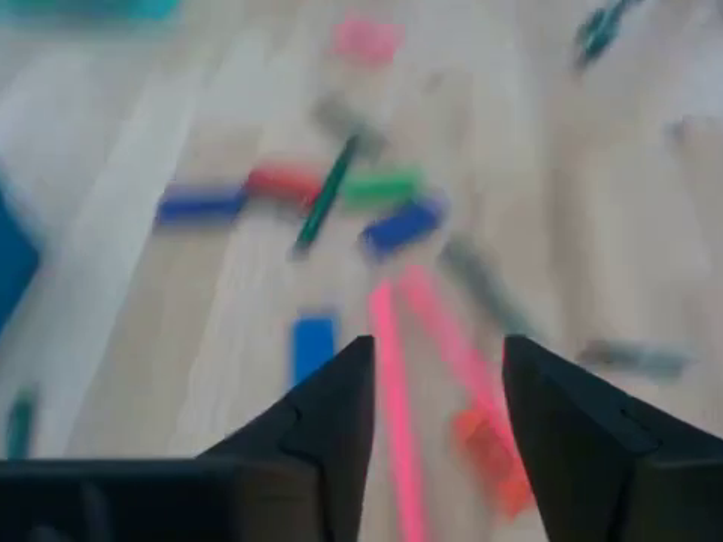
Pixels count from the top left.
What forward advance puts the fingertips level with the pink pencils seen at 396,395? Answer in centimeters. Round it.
11 centimeters
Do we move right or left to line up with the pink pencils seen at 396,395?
left
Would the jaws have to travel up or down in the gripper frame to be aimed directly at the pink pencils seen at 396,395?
down
